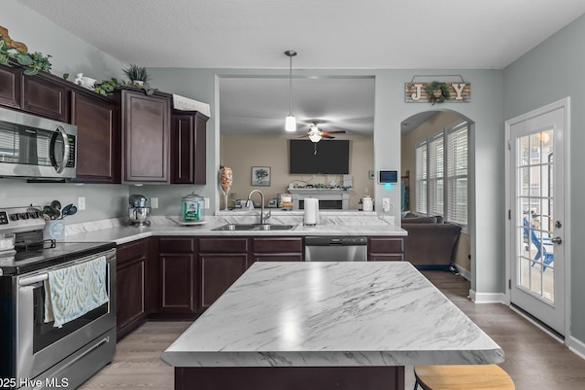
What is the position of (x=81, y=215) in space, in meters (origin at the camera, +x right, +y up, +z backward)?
(-1.91, -0.18, -3.20)

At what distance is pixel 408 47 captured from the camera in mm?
3402

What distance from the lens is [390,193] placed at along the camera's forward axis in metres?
4.03

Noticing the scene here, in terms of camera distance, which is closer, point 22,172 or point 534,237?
point 22,172

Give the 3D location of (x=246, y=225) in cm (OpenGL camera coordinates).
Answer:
(-52, -34, -403)

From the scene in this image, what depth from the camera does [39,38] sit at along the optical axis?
2829 mm

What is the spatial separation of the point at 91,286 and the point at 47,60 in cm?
146

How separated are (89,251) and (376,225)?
9.02ft

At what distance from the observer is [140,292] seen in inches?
126

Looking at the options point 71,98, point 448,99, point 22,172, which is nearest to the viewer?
point 22,172

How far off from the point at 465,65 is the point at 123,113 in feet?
11.6

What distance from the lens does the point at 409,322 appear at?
1018mm

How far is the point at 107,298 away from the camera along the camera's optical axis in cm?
245

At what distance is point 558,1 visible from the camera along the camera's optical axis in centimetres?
256

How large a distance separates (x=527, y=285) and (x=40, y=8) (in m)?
4.94

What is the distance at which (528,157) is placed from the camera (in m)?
3.50

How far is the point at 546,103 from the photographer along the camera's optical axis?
10.4 ft

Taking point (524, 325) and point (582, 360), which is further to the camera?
point (524, 325)

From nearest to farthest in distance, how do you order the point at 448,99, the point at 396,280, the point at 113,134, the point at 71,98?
the point at 396,280 → the point at 71,98 → the point at 113,134 → the point at 448,99

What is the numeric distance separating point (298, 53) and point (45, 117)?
2.29 metres

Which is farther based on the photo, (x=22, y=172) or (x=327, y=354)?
(x=22, y=172)

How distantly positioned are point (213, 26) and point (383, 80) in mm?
1965

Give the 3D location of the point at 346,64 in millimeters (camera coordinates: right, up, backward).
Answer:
(588, 1420, -3872)
